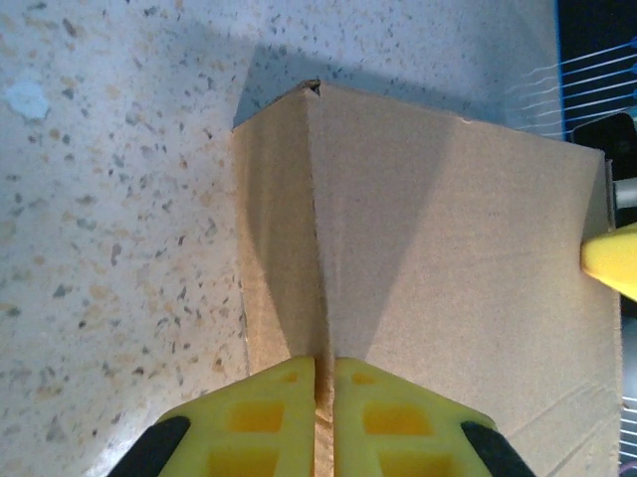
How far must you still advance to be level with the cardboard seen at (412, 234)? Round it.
0.04 m.
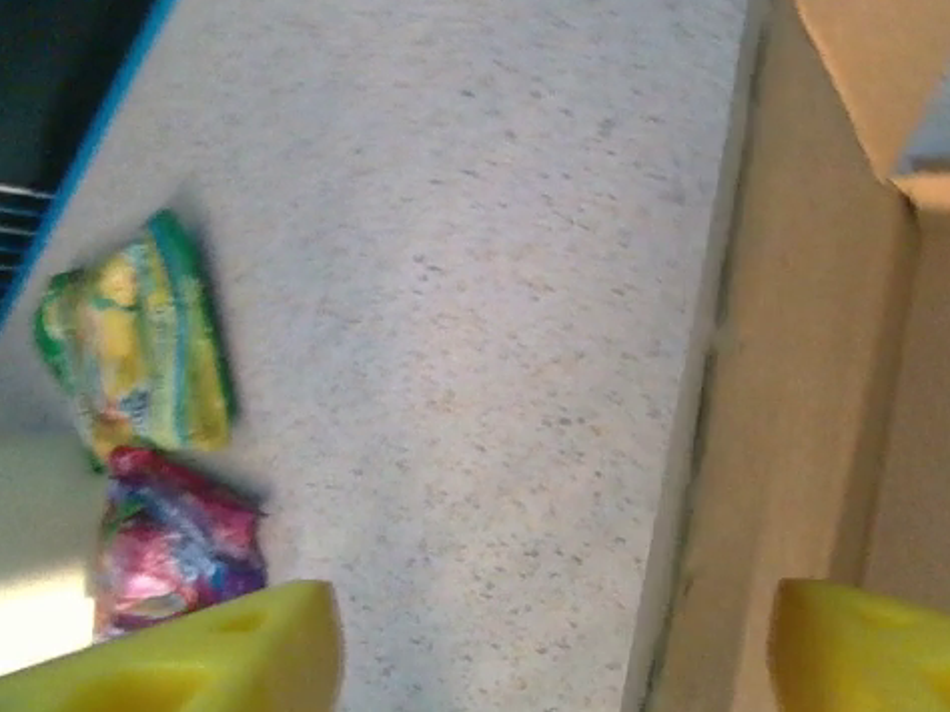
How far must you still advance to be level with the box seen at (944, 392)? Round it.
0.15 m.
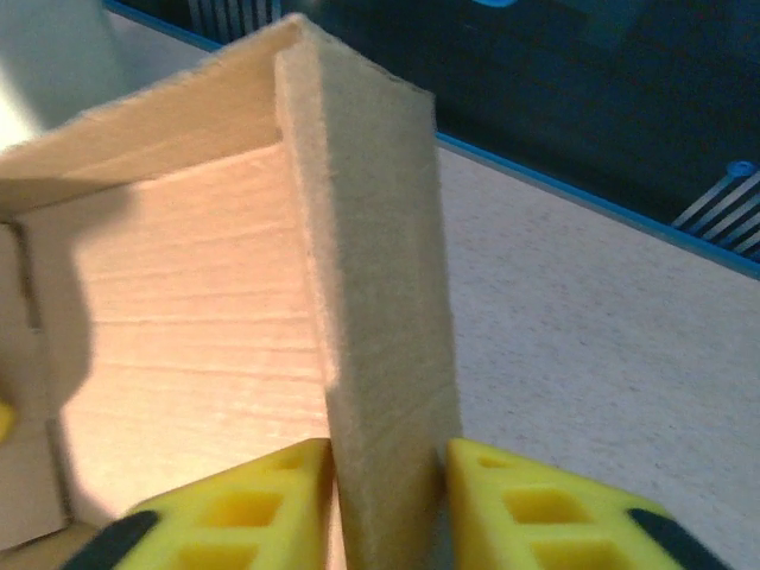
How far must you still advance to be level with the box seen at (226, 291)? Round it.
0.06 m.
